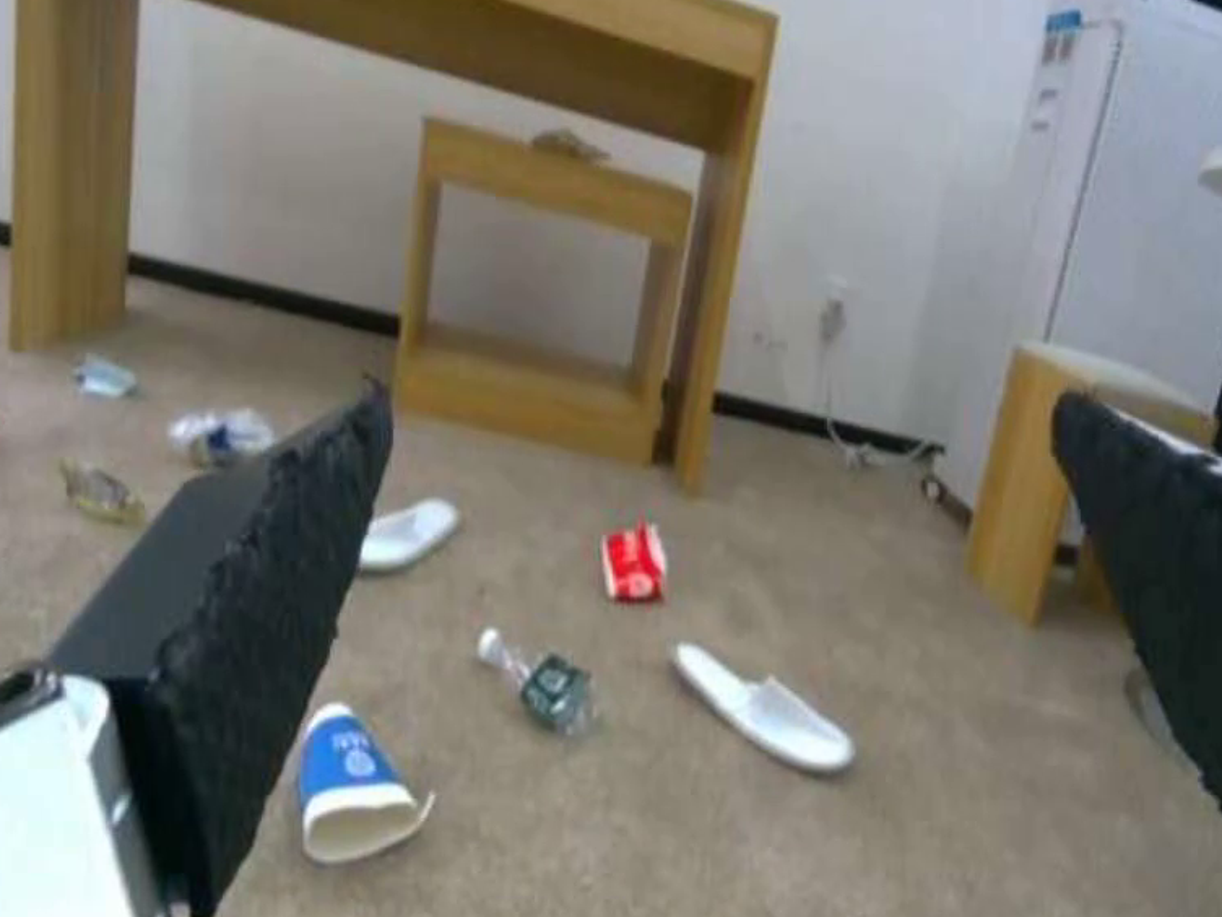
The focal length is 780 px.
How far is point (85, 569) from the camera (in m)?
0.983
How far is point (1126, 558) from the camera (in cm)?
11.1
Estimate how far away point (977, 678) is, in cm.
135.4
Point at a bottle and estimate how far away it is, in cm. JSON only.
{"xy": [541, 678], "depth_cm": 96.2}
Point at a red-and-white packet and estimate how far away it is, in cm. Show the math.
Position in the image: (634, 560)
Opposite edges: (601, 565), (664, 561)
Apparent size = sqrt((664 - 601)^2 + (565 - 561)^2) = 63 px
True size: about 10.5 cm
Distance = focal length * true size / apparent size = 780 * 10.5 / 63 = 130.0 cm
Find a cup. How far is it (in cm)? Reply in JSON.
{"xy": [350, 790], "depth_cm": 71.6}
